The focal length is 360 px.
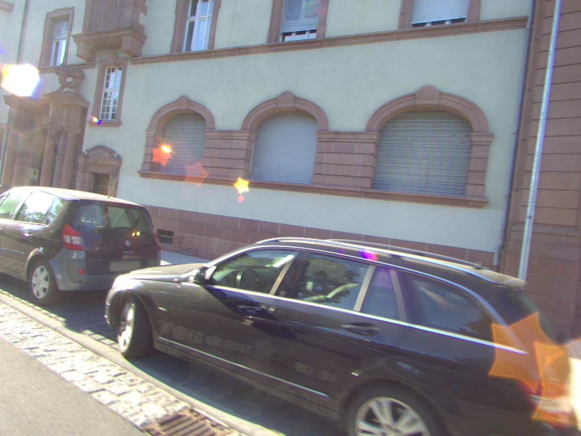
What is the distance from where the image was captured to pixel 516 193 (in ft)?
25.9

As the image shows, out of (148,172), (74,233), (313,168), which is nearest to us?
(74,233)

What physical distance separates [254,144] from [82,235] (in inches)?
290

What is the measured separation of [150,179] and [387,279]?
39.4ft

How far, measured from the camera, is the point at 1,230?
18.1ft

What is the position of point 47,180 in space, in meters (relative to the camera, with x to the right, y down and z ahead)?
(-9.79, -1.43, 14.44)

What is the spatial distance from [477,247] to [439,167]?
217cm

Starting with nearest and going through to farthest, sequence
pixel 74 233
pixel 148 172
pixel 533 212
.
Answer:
pixel 74 233 < pixel 533 212 < pixel 148 172

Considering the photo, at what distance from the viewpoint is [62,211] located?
5156mm

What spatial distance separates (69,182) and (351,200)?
38.4 feet

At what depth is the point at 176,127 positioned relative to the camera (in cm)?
1314

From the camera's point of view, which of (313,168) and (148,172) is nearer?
(313,168)

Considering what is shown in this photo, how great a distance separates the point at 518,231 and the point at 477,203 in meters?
1.11

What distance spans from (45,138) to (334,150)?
1368 centimetres

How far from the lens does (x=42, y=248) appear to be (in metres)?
5.02

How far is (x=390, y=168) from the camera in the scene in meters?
9.78

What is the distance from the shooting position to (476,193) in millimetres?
8484

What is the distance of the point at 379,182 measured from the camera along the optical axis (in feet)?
32.4

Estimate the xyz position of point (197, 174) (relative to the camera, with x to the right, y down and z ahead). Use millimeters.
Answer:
(-3250, -1455, 12544)

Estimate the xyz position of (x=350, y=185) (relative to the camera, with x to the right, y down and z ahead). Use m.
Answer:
(1.65, -0.84, 9.79)

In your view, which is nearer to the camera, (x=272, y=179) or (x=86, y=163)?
(x=272, y=179)

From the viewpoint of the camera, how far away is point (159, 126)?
13.2 m

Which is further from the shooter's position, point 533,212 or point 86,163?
point 86,163
